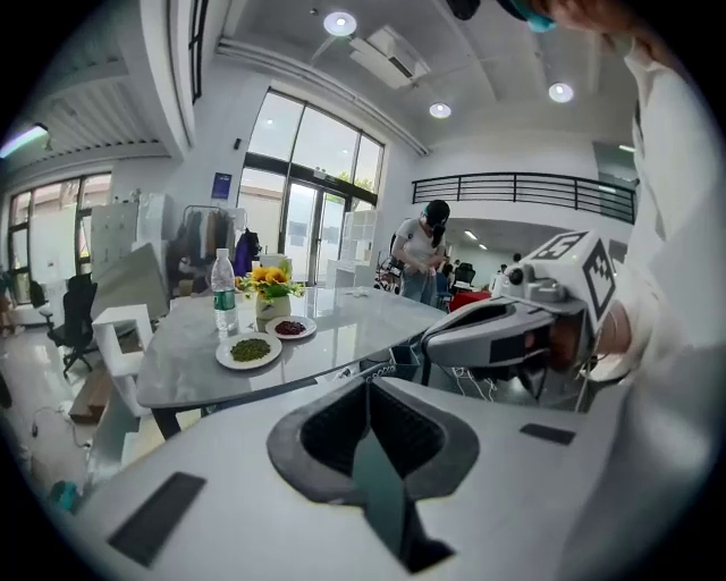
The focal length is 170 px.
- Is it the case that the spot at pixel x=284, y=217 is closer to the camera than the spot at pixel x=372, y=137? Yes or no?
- yes
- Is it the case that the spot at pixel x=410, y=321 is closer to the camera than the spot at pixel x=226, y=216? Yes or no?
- yes
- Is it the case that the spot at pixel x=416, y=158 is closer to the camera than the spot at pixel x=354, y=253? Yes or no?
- no
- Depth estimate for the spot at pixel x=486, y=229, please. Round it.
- approximately 4.3 m
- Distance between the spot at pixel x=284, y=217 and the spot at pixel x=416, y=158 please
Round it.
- approximately 4.8 m
